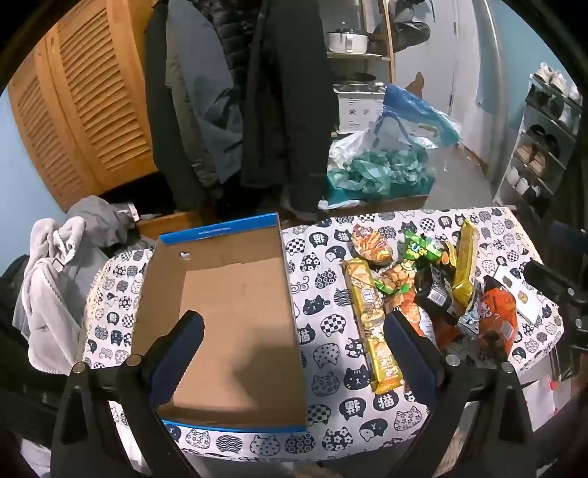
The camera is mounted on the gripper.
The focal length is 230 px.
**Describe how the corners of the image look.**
Dark, with rounded vignetting

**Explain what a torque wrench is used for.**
A torque wrench is used to tighten a nut or bolt to a specific torque.

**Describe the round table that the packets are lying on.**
The table isn't round; it has straight edges and corners.

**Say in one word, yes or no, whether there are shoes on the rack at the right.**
Yes

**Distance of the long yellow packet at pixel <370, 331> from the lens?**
The depth is 23.2 centimeters.

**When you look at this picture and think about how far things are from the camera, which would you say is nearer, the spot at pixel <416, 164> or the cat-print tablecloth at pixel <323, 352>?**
Going with the cat-print tablecloth at pixel <323, 352>.

